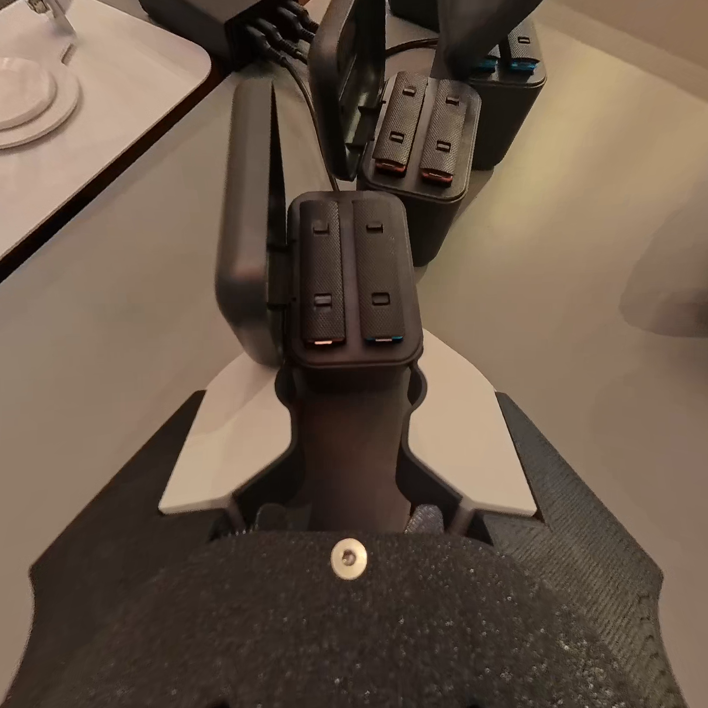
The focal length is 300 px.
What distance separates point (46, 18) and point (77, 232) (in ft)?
0.611

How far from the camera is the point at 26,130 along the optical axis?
0.178m

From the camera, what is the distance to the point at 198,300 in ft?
0.520

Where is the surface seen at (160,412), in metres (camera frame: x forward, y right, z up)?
(0.140, -0.091, -0.027)

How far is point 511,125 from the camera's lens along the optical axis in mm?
167

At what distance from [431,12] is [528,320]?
0.836 ft

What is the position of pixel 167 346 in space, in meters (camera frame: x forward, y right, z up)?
(0.150, -0.094, 0.004)

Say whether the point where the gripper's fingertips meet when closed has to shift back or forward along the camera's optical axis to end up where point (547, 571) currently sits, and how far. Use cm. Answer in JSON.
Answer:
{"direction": "back", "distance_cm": 9.2}

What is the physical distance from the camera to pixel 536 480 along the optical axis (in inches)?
2.62

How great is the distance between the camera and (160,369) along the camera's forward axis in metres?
0.146

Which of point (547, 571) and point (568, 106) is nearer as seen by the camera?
point (547, 571)

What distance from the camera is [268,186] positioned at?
7.1cm

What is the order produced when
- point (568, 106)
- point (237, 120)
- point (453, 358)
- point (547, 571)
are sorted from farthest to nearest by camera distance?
point (568, 106) → point (453, 358) → point (237, 120) → point (547, 571)

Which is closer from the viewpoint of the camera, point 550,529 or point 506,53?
point 550,529

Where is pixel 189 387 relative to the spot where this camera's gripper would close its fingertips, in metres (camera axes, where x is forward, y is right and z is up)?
(0.000, -0.079, -0.025)

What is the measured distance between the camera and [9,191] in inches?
6.69

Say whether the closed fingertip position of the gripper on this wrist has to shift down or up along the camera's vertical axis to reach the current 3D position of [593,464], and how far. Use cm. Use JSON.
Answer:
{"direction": "down", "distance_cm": 6.1}

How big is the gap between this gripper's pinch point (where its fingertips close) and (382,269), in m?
0.044

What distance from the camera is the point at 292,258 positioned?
10.7cm

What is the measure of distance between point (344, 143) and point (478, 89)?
0.091 m

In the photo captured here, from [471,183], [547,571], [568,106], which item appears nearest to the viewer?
[547,571]

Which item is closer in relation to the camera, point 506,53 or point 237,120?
point 237,120

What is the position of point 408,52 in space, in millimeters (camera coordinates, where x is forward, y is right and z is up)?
(229, 42, 232)

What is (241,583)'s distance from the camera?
4.6cm

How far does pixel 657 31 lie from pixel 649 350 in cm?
30.0

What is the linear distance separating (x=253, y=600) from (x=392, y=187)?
0.136 metres

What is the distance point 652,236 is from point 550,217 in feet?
0.207
